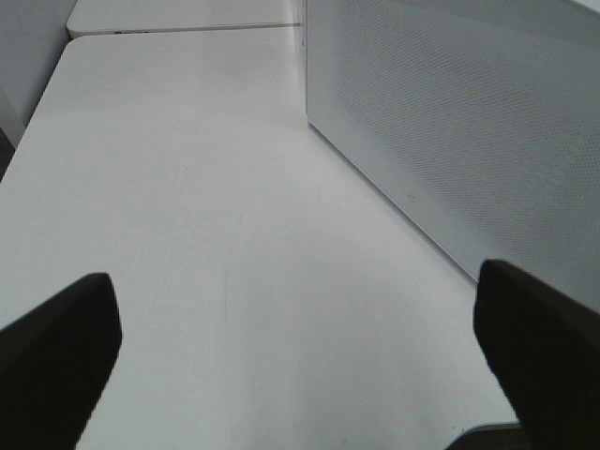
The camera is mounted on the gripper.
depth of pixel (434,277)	419 mm
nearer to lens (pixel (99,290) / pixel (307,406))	pixel (99,290)
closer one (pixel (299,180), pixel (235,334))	pixel (235,334)
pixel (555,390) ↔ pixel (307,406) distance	285 mm
